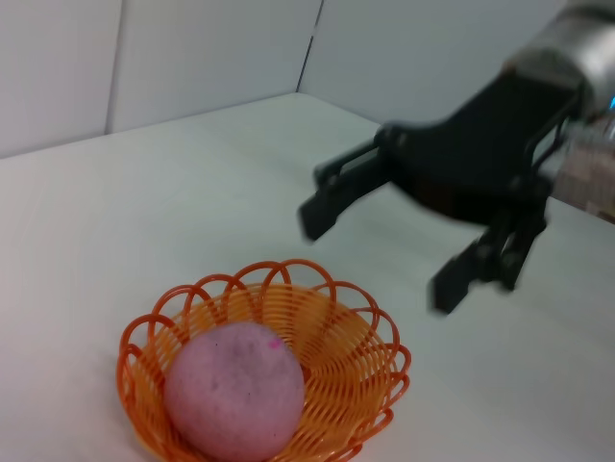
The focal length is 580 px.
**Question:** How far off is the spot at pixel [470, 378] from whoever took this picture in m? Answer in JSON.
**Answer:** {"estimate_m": 0.379}

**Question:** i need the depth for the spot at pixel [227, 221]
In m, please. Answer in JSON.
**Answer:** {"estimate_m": 0.465}

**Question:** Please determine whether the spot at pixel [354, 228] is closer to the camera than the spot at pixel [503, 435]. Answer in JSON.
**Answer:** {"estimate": false}

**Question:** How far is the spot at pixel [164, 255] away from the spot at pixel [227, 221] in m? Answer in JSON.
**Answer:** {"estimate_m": 0.077}

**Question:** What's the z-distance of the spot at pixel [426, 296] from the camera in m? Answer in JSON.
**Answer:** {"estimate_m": 0.452}

